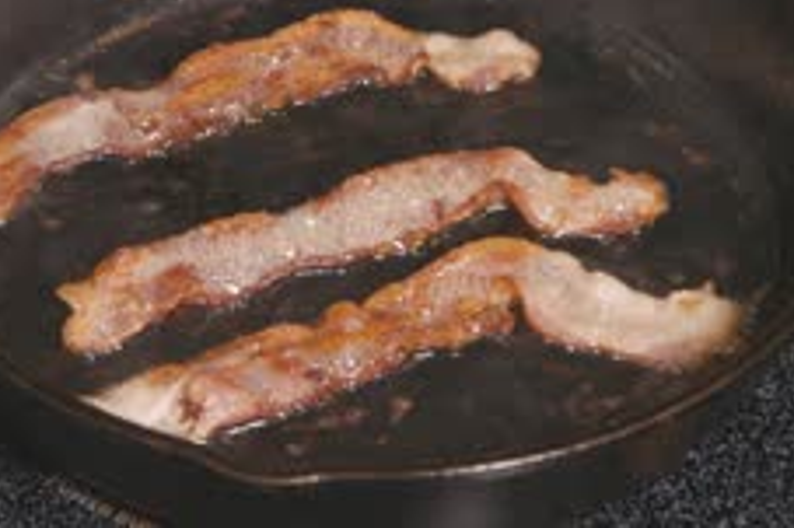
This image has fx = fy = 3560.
Where along the depth axis is the skillet rim, counting from the camera (mm)? Answer: 930
Along whichever side is longest, how long is the bacon strip near [424, 330] (mm)? Answer: 189
